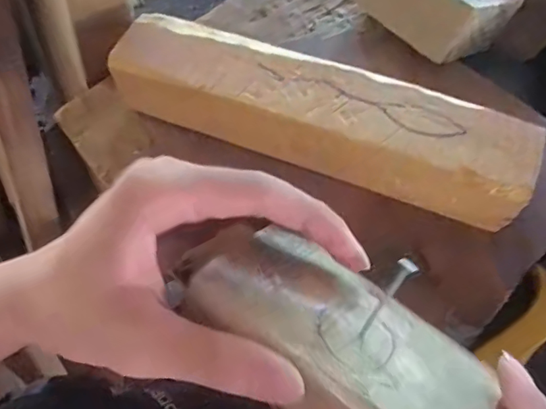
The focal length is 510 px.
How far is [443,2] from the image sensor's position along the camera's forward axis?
296mm

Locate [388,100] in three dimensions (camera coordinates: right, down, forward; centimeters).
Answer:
(5.9, -5.3, 25.8)

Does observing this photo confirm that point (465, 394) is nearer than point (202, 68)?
Yes

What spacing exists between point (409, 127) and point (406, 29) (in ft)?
0.306

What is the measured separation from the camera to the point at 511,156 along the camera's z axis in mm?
242

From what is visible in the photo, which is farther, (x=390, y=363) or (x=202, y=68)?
(x=202, y=68)

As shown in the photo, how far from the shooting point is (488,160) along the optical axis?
242 millimetres

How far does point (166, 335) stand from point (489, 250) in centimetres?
17.6

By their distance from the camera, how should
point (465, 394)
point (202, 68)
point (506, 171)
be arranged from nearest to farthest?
1. point (465, 394)
2. point (506, 171)
3. point (202, 68)

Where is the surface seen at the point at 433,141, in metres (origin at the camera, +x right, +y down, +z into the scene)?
(0.078, -0.031, 0.246)

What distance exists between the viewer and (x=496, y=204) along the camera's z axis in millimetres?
246

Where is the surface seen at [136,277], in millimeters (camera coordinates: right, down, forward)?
(-50, 27, 186)

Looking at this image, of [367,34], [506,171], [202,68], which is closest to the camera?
[506,171]

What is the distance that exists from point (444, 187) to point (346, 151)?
0.051 meters

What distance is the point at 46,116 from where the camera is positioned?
1.844ft

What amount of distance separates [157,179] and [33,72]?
18.05 inches

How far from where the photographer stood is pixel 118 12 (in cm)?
29.9

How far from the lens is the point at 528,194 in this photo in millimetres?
237

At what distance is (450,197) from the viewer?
25.5 cm

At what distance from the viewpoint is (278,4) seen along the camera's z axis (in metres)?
0.348

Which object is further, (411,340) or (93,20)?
(93,20)
